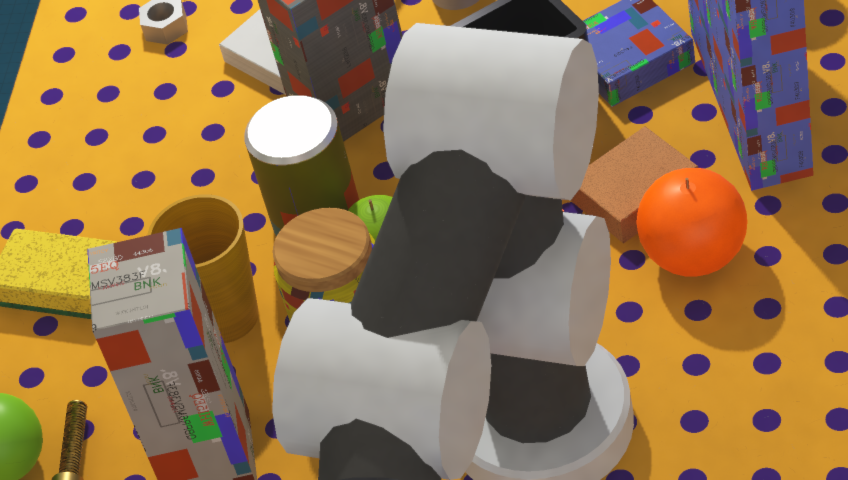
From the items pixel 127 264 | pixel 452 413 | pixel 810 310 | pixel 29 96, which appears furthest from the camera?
pixel 29 96

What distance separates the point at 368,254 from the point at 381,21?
0.834ft

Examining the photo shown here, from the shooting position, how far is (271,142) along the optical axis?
1752 mm

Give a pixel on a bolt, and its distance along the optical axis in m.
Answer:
[72, 441], 1.707 m

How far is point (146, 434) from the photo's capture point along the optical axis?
1.60 metres

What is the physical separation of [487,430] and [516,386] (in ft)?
0.24

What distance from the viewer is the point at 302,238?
1.69 meters

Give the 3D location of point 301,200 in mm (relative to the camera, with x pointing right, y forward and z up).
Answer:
(-96, 1770, 31)

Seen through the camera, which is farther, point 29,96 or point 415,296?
point 29,96

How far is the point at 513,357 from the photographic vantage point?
1.54m

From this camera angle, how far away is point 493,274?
1449mm

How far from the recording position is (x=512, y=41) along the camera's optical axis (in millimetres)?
1424

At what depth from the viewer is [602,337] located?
1713 mm

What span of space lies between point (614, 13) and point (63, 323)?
52.6 cm

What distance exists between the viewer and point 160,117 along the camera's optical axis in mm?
1952

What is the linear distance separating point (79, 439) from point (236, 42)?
423 mm

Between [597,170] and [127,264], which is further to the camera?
[597,170]

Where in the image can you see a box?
[170,359]

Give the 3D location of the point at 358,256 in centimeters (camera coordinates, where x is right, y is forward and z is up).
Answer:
(-4.8, 166.4, -1.2)
